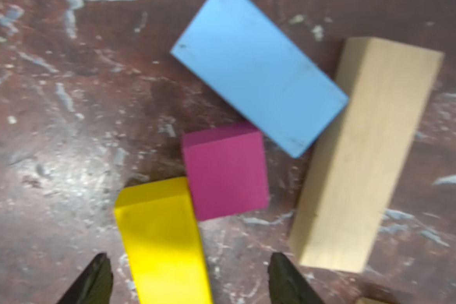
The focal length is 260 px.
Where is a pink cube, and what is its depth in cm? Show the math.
Position in the image: (222, 152)
Opposite edges: (188, 178), (265, 163)
Size in the image = √((265 − 188)² + (178 − 163)²) = 78 px
Real size ≈ 3.0 cm
Depth = focal length × real size / size in the image = 260 × 3.0 / 78 = 10.0 cm
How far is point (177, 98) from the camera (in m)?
0.107
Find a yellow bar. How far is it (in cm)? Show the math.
Position in the image: (154, 213)
Opposite edges: (134, 280), (205, 263)
Size in the image = √((205 − 134)² + (280 − 263)²) = 73 px
Real size ≈ 3.0 cm
Depth = focal length × real size / size in the image = 260 × 3.0 / 73 = 10.7 cm
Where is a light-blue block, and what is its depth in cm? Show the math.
Position in the image: (232, 46)
Opposite edges: (197, 14), (325, 127)
Size in the image = √((325 − 197)² + (127 − 14)²) = 171 px
Real size ≈ 6.0 cm
Depth = focal length × real size / size in the image = 260 × 6.0 / 171 = 9.1 cm
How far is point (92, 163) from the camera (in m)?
0.111
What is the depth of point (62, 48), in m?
0.100
